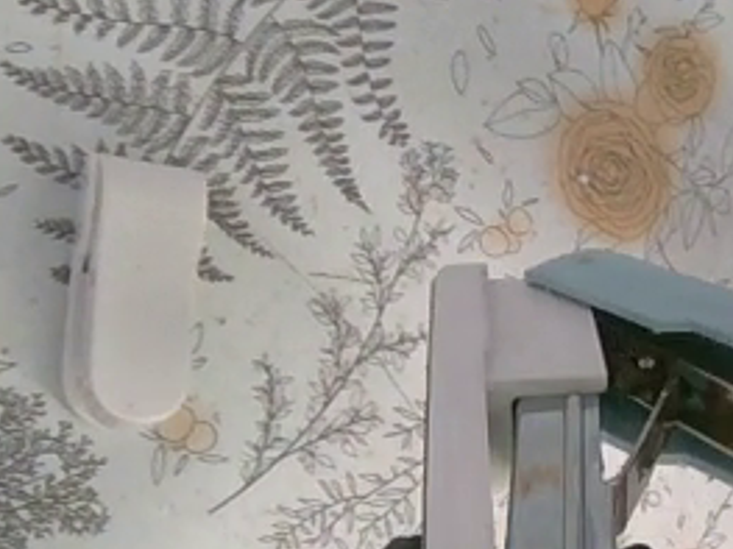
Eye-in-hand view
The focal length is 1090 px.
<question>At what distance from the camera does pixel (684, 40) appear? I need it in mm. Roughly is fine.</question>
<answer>Its depth is about 353 mm.</answer>
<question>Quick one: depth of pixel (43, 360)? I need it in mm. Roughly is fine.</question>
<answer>That's 281 mm.</answer>
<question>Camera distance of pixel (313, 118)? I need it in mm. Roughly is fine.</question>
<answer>310 mm, roughly.</answer>
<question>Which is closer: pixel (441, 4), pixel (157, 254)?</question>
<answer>Pixel (157, 254).</answer>
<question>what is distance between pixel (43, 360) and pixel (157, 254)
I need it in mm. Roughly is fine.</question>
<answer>Roughly 47 mm.</answer>
